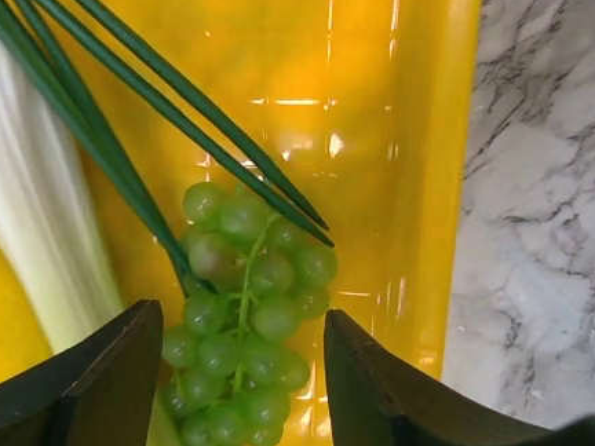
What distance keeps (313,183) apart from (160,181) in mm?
70

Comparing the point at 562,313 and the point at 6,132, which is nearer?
the point at 6,132

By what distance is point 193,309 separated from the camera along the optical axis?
0.721ft

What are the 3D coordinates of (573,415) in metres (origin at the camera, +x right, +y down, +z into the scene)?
(0.124, 0.086, 0.244)

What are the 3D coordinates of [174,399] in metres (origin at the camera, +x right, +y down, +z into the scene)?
(-0.053, 0.076, 0.226)

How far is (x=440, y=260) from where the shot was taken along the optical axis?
176 mm

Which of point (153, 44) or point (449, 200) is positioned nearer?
point (449, 200)

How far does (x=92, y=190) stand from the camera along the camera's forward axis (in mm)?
246

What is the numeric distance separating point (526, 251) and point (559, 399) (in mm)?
70

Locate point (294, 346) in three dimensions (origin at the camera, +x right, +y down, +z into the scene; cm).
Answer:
(-0.2, 5.8, 25.1)

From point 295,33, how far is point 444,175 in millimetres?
97

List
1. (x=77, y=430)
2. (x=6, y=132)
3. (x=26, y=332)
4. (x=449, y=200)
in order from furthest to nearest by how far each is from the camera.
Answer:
(x=26, y=332) → (x=6, y=132) → (x=449, y=200) → (x=77, y=430)

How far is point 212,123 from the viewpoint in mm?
213

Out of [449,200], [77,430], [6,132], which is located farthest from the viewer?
[6,132]

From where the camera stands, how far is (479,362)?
0.804 ft

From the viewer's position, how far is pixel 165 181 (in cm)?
24.4

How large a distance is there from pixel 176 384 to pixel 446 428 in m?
0.18

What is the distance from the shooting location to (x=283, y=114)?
0.771ft

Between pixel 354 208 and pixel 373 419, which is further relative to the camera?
pixel 354 208

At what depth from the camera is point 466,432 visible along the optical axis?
67 millimetres

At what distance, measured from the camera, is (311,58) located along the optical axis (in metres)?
0.23

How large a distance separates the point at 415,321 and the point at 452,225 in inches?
1.37

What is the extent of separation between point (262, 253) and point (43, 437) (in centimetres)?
15.8
